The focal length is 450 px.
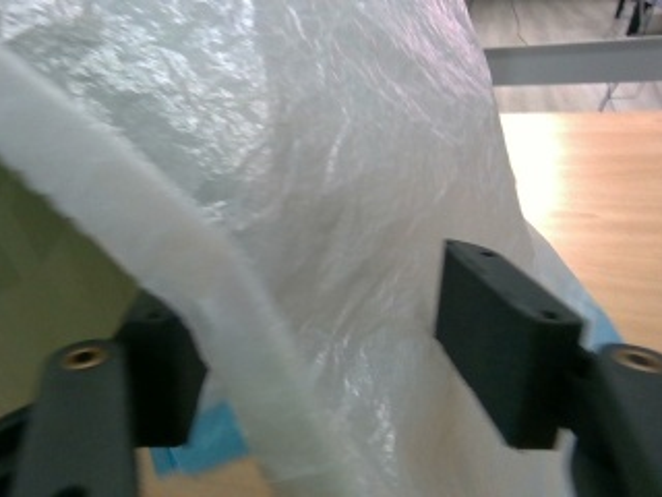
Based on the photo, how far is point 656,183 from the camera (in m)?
0.358

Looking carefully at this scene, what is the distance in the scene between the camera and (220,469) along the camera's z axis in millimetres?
187

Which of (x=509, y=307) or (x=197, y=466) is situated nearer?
(x=509, y=307)

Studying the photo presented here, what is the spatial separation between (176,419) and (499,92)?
2.712m

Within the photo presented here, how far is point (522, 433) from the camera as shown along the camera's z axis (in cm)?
8.4

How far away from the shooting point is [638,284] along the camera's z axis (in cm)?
26.6

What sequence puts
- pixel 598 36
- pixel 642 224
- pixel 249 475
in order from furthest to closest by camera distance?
pixel 598 36
pixel 642 224
pixel 249 475

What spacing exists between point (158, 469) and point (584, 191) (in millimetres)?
341

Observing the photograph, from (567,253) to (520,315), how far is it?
0.792ft

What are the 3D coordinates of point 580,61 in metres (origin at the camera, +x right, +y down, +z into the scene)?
(0.886, -0.669, 1.687)

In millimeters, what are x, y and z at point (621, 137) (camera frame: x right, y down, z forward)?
(261, -100, 430)

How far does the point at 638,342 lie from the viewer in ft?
0.760

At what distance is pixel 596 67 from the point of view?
1.687 meters

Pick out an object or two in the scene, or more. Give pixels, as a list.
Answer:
- bag [348, 208]

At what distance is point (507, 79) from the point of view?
1772 millimetres

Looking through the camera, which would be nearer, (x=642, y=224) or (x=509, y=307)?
(x=509, y=307)

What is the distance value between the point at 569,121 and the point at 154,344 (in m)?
0.503

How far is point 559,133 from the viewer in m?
0.449
